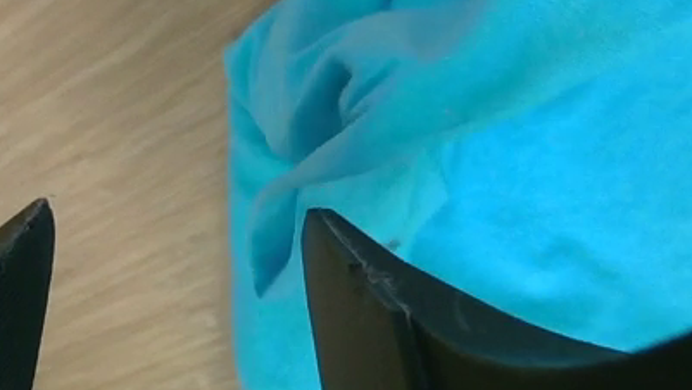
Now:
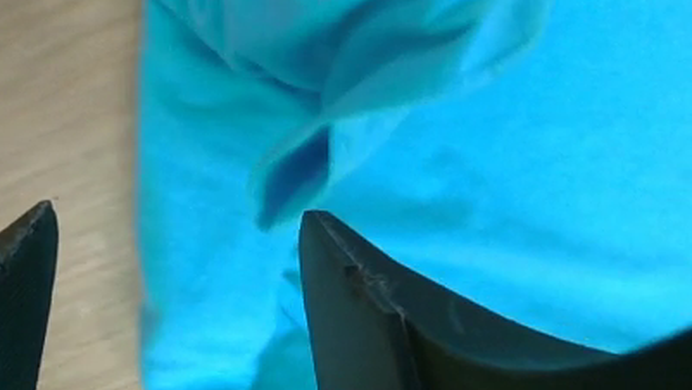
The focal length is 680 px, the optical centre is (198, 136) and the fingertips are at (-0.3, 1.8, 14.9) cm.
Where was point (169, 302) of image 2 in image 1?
[259, 386]
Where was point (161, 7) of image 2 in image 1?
[235, 102]
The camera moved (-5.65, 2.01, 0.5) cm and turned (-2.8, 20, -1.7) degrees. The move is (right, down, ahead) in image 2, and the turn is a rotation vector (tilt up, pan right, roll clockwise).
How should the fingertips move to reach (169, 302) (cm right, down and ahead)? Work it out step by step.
In image 1: (259, 386)
Lens distortion: small
Corrected for the turn = (259, 386) rotated by (2.8, -20, 1.7) degrees = (11, 354)
Shift in x = 11 - 169 = -158 px
Pixels from centre = 11 - 198 = -187 px
Depth = (focal length * move right - pixels from centre * move ahead) / shift = (680 * (-5.65) - (-187) * 0.5) / (-158) = (-3842 - (-93.5)) / (-158) = -3748.5 / (-158) = 23.7 cm
Right of the camera = (x - centre x) * depth / focal length = (169 - 198) * 23.7 / 680 = -1.0 cm
Down from the camera = (y - centre y) * depth / focal length = (302 - 136) * 23.7 / 680 = 5.8 cm
From the fingertips = (right, down, depth) - fingertips = (-1.0, 5.8, 23.7) - (-0.3, 1.8, 14.9) = (-0.7, 4.0, 8.8) cm
Between the fingers? no
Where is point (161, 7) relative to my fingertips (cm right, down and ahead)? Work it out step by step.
In image 1: (235, 102)
Lens distortion: small
Corrected for the turn = (235, 102) rotated by (2.8, -20, 1.7) degrees = (-7, 64)
Shift in x = -7 - 161 = -168 px
Pixels from centre = -7 - 198 = -205 px
Depth = (focal length * move right - pixels from centre * move ahead) / shift = (680 * (-5.65) - (-205) * 0.5) / (-168) = (-3842 - (-102.5)) / (-168) = -3739.5 / (-168) = 22.3 cm
Right of the camera = (x - centre x) * depth / focal length = (161 - 198) * 22.3 / 680 = -1.2 cm
Down from the camera = (y - centre y) * depth / focal length = (7 - 136) * 22.3 / 680 = -4.2 cm
From the fingertips = (right, down, depth) - fingertips = (-1.2, -4.2, 22.3) - (-0.3, 1.8, 14.9) = (-0.9, -6.0, 7.4) cm
Between the fingers? no
